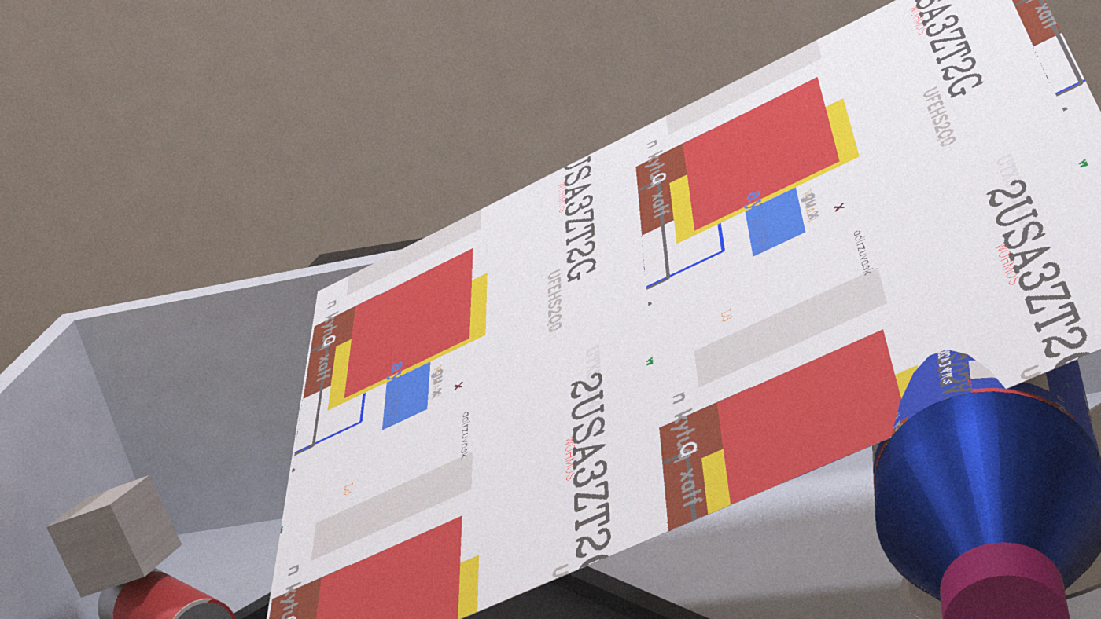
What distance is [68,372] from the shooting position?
2.604ft

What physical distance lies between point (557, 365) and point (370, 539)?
0.272ft

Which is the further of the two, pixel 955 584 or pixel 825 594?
pixel 825 594

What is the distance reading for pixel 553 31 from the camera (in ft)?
10.179

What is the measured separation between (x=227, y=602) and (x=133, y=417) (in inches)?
4.32

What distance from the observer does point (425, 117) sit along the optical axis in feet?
10.616

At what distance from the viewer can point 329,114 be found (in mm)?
3284

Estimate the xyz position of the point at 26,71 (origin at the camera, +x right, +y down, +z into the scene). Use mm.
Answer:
(-1021, -465, 3415)

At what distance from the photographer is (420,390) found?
2.003 ft

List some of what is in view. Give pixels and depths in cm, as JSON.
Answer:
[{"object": "cube", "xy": [114, 536], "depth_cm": 70.5}]

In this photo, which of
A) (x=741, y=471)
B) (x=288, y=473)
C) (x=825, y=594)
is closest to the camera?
(x=741, y=471)

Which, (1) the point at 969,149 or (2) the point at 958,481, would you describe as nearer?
(2) the point at 958,481

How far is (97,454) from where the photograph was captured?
80.6 centimetres

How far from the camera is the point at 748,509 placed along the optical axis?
725 mm

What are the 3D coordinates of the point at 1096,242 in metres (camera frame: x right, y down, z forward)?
(0.150, -0.018, 0.482)

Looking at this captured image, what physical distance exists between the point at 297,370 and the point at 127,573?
0.132m

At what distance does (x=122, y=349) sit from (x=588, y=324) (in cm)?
30.8

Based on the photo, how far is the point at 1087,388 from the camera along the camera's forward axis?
0.740 metres
